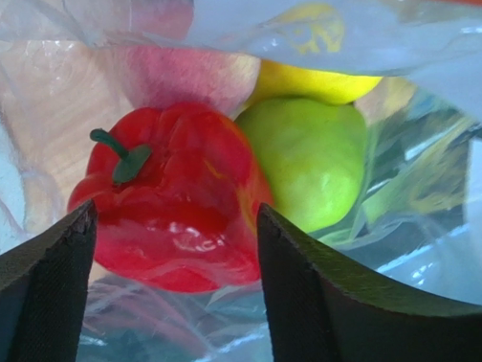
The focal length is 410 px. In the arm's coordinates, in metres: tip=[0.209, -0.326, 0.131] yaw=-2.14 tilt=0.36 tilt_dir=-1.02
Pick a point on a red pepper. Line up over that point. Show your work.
Red pepper: pixel (174, 182)
Where the gripper would land: (176, 208)
Offset right in the image ≈ 0.000 m
Offset up in the image ≈ 0.009 m
Image right, in the arm's axes = (cos(yaw), sin(yaw)) = (cos(-2.14), sin(-2.14)) = (-0.539, -0.842)
Image up, in the arm's axes = (-sin(yaw), cos(yaw)) = (0.842, -0.539)
Move = offset right × image right + offset up × image up = 0.000 × (-0.539, -0.842) + 0.009 × (0.842, -0.539) = (0.008, -0.005) m
Target = tip + move = (0.209, -0.326) + (0.008, -0.005) = (0.217, -0.331) m
Length of the move = √(0.008² + (-0.005)²) = 0.009 m
Lined up already (within 0.02 m)? 0.009 < 0.02, so yes
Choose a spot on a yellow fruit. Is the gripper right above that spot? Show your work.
Yellow fruit: pixel (313, 81)
Where the gripper would land: (176, 208)
Offset right in the image ≈ 0.082 m
Offset up in the image ≈ 0.017 m
Image right, in the arm's axes = (cos(yaw), sin(yaw)) = (cos(-2.14), sin(-2.14)) = (-0.539, -0.842)
Image up, in the arm's axes = (-sin(yaw), cos(yaw)) = (0.842, -0.539)
Move = offset right × image right + offset up × image up = 0.082 × (-0.539, -0.842) + 0.017 × (0.842, -0.539) = (-0.030, -0.078) m
Target = tip + move = (0.209, -0.326) + (-0.030, -0.078) = (0.179, -0.404) m
Length of the move = √((-0.030)² + (-0.078)²) = 0.084 m
Lined up (within 0.02 m)? 0.084 ≥ 0.02, so no
